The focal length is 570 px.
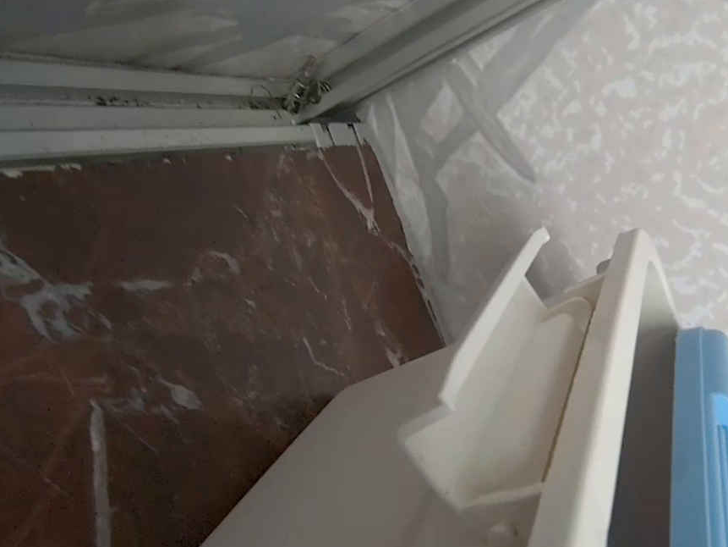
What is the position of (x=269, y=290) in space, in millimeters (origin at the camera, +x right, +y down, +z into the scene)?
(-42, 9, 296)

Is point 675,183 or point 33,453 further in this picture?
point 675,183

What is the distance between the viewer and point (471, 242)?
42.5 cm

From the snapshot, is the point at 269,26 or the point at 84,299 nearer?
the point at 84,299

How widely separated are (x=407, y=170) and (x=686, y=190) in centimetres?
20.0

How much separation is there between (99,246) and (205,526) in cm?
10.5

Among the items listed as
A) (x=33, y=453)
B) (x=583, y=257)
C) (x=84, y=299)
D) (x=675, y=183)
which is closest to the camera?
(x=33, y=453)

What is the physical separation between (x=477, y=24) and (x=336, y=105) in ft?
0.369

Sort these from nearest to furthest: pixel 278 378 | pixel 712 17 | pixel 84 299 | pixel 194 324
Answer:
pixel 84 299, pixel 194 324, pixel 278 378, pixel 712 17

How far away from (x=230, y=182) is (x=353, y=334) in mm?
97

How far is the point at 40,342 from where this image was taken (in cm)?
21.5

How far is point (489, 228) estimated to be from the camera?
0.414 meters

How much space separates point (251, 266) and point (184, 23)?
0.391 feet

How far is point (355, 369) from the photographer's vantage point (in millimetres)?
325

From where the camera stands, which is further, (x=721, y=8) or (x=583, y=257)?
(x=583, y=257)

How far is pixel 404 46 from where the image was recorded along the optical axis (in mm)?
382

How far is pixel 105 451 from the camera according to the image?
0.715ft

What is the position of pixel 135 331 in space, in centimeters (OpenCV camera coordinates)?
(-8.1, 2.2, 24.0)

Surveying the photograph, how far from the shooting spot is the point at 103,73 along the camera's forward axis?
326 mm

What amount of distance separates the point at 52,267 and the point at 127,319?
2.8 centimetres

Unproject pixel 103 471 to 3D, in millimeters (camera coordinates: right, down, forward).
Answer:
(-84, 64, 215)

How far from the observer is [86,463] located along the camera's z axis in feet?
0.697

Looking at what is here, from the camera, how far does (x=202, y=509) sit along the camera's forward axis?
0.236 m
